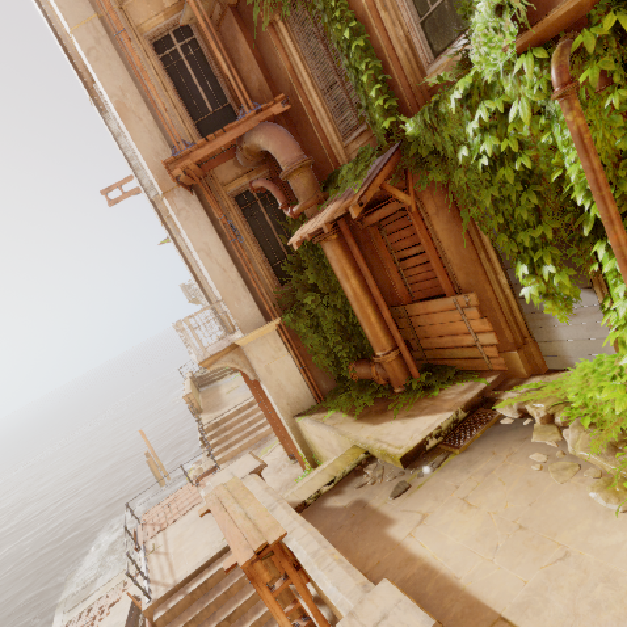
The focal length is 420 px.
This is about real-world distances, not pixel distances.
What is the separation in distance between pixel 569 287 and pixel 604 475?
97.9 inches

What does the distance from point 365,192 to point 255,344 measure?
17.3 ft

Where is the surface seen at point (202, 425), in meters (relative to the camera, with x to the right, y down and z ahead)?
(-4.96, 5.05, 18.28)

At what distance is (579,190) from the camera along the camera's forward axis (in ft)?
16.6

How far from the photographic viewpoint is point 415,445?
6.79m

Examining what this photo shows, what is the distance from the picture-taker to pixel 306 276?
33.4 feet

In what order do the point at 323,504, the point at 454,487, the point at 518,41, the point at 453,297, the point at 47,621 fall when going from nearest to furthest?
the point at 518,41, the point at 454,487, the point at 323,504, the point at 453,297, the point at 47,621

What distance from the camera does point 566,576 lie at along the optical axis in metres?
3.87

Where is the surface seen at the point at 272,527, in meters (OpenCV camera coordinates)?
(-0.49, 2.54, 4.77)

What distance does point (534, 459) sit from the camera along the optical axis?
5469mm

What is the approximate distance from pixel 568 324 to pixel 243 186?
763cm

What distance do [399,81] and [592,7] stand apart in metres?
2.77

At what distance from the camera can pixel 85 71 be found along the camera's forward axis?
38.5 ft

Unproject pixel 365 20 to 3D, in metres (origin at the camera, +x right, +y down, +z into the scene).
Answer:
(0.77, -4.42, 6.73)

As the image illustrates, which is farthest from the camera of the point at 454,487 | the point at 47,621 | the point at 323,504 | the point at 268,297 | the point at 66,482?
the point at 66,482

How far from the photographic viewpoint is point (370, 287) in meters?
8.47

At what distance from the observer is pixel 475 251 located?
7.14 meters

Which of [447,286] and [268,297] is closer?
[447,286]

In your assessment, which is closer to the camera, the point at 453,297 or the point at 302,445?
the point at 453,297

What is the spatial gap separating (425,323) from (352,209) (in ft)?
10.9

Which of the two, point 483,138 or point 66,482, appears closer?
point 483,138

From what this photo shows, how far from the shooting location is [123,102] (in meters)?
9.72

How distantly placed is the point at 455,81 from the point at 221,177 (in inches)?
236
